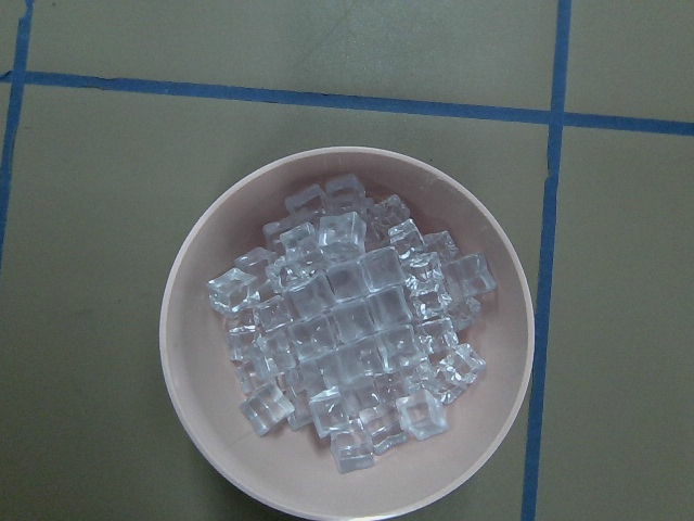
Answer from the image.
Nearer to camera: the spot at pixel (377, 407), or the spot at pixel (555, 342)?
spot at pixel (377, 407)
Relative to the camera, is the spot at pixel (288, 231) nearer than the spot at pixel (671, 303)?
yes
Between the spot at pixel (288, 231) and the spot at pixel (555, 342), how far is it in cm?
21.0
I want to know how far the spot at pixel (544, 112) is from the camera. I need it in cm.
37.0
